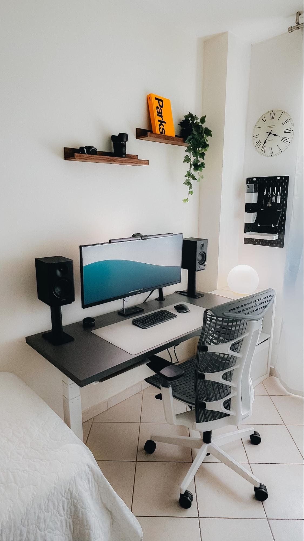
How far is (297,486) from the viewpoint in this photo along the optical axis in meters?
0.62

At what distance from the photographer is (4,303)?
167 cm

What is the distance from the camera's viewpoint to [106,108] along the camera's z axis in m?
1.93

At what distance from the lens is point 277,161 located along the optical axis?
2451 mm

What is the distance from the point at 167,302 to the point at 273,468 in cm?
115

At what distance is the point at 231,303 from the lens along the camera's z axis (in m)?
1.33

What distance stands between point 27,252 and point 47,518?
116 cm

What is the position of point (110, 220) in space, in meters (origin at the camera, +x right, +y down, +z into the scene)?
(-0.27, -0.31, 2.07)

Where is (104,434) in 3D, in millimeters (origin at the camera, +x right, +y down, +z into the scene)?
(-291, 1014, 2023)

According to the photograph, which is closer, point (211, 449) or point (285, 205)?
point (211, 449)

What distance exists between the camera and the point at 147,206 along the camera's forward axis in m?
2.28

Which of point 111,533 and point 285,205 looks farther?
point 285,205

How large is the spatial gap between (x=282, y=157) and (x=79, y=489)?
238 cm

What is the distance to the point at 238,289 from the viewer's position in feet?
8.05

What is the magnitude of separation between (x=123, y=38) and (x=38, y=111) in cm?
76

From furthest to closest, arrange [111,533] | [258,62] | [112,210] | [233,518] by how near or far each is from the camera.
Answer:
[258,62]
[112,210]
[233,518]
[111,533]

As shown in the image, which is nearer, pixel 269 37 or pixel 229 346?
pixel 229 346

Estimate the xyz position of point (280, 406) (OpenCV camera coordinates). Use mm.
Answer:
(740, 779, 1880)

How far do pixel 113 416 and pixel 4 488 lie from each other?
1.22m

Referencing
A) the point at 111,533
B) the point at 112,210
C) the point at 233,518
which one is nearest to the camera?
the point at 111,533

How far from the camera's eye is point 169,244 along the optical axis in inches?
88.0

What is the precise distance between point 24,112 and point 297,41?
5.75 feet

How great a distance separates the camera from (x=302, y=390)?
41cm
